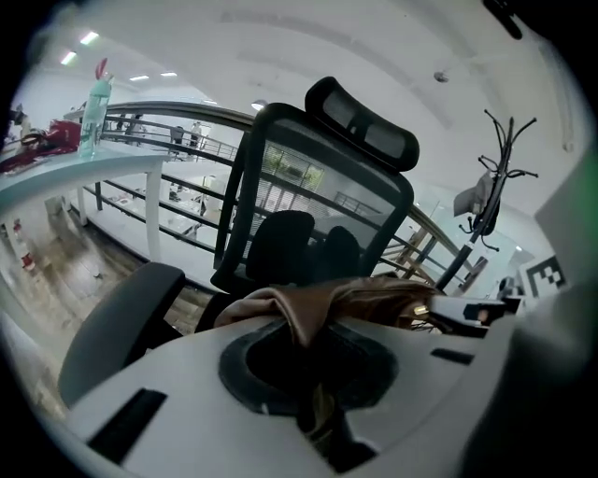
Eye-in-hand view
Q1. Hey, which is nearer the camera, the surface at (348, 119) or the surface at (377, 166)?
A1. surface at (348, 119)

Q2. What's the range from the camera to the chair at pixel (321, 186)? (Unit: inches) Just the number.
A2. 13.3

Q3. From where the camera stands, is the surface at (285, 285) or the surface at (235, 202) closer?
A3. surface at (285, 285)

